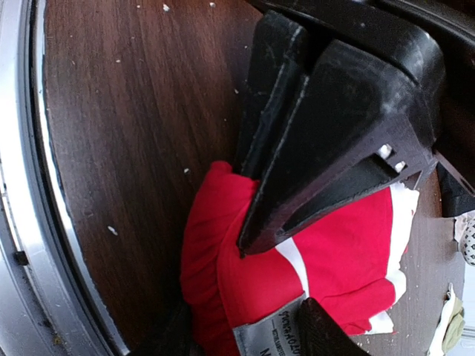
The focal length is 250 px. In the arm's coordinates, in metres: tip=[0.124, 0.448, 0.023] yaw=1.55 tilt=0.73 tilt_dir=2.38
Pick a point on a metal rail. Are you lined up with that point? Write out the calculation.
Metal rail: pixel (21, 186)
Going straight down, the gripper lands at: (245, 311)
Offset right in the image ≈ -0.084 m
Offset up in the image ≈ 0.049 m
Image right, in the arm's axes = (cos(yaw), sin(yaw)) = (cos(1.55), sin(1.55)) = (0.021, 1.000)
Image up, in the arm's axes = (-sin(yaw), cos(yaw)) = (-1.000, 0.021)
Move = offset right * image right + offset up * image up = -0.084 * (0.021, 1.000) + 0.049 * (-1.000, 0.021) = (-0.051, -0.083) m
Target = tip + move = (0.124, 0.448) + (-0.051, -0.083) = (0.073, 0.365) m
Distance to move = sqrt((-0.051)^2 + (-0.083)^2) = 0.097 m
Lined up (within 0.02 m)? 0.097 >= 0.02, so no
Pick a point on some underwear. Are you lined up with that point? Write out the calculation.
Underwear: pixel (326, 259)
Going straight down, the gripper lands at: (245, 311)
Offset right in the image ≈ 0.056 m
Offset up in the image ≈ 0.013 m
Image right, in the arm's axes = (cos(yaw), sin(yaw)) = (cos(1.55), sin(1.55)) = (0.021, 1.000)
Image up, in the arm's axes = (-sin(yaw), cos(yaw)) = (-1.000, 0.021)
Move = offset right * image right + offset up * image up = 0.056 * (0.021, 1.000) + 0.013 * (-1.000, 0.021) = (-0.012, 0.056) m
Target = tip + move = (0.124, 0.448) + (-0.012, 0.056) = (0.112, 0.504) m
Distance to move = sqrt((-0.012)^2 + 0.056^2) = 0.057 m
Lined up (within 0.02 m)? 0.057 >= 0.02, so no
